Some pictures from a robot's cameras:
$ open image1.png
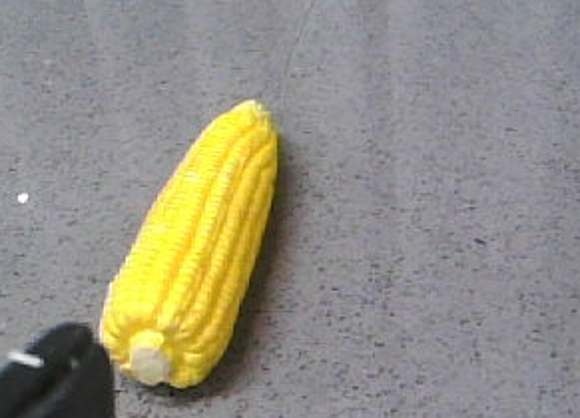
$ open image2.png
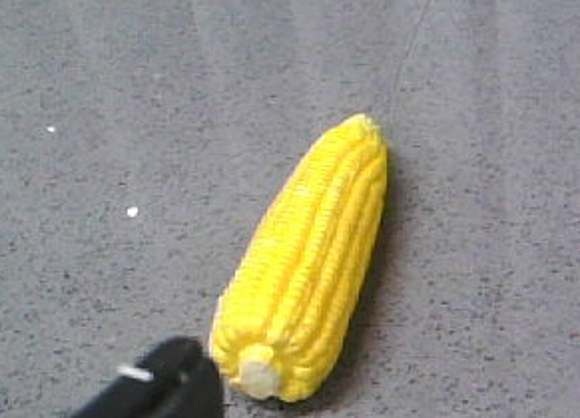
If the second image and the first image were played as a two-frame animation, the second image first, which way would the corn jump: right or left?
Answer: left
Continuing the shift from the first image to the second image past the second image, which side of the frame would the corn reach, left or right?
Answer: right
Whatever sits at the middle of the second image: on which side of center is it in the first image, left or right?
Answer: left
